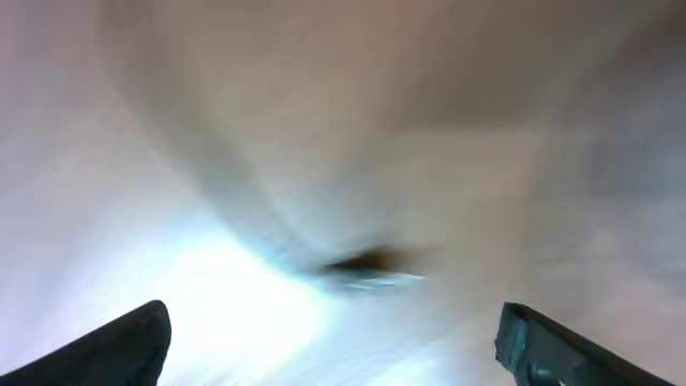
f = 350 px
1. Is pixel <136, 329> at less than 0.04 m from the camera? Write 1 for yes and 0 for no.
0
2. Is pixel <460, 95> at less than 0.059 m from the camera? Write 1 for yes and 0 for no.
0
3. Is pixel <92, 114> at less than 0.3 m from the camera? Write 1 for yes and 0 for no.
1
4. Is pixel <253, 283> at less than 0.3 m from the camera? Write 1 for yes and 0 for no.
1
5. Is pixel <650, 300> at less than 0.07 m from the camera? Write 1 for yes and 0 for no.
0
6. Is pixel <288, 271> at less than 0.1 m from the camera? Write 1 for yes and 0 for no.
0
